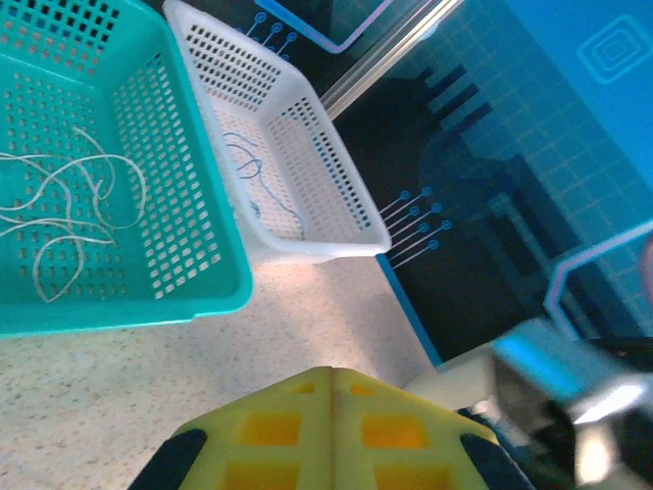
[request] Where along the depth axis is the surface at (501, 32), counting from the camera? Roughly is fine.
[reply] Roughly 66 centimetres from the viewpoint.
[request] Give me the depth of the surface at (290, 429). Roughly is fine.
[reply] The surface at (290, 429) sits about 7 centimetres away.
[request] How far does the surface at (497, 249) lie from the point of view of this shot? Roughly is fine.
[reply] Around 68 centimetres.
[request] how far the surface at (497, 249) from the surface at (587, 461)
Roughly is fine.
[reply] About 60 centimetres, straight-line.
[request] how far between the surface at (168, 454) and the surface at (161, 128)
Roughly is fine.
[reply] They're about 38 centimetres apart.
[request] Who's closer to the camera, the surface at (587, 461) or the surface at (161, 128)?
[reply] Looks like the surface at (587, 461).
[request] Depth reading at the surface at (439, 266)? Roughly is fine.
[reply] About 74 centimetres from the camera.
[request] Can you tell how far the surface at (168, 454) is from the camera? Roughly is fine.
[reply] It's about 6 centimetres away.
